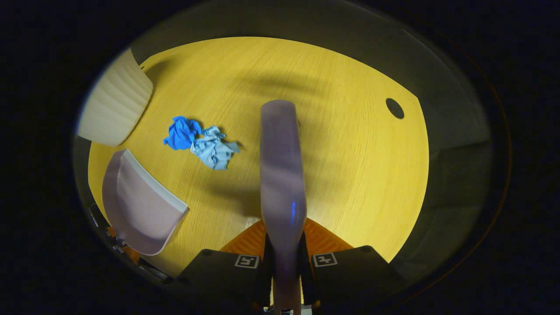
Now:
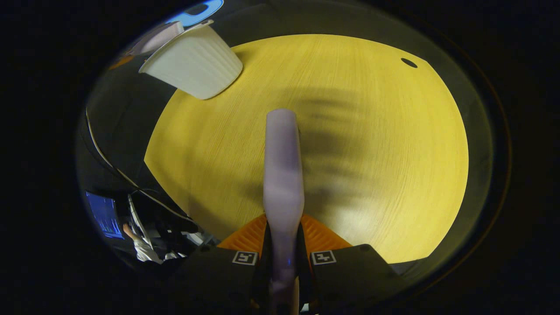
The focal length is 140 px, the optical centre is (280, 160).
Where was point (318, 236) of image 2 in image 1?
on the gripper
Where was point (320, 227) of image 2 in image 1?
on the gripper
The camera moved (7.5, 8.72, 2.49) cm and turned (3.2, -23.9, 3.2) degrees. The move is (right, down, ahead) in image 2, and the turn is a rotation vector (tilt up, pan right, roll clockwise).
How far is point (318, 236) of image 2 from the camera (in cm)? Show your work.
In image 1: it moves with the camera, so can't triangulate
Depth ≈ 9.4 cm
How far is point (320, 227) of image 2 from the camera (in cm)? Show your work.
In image 1: it moves with the camera, so can't triangulate
Depth ≈ 10.5 cm
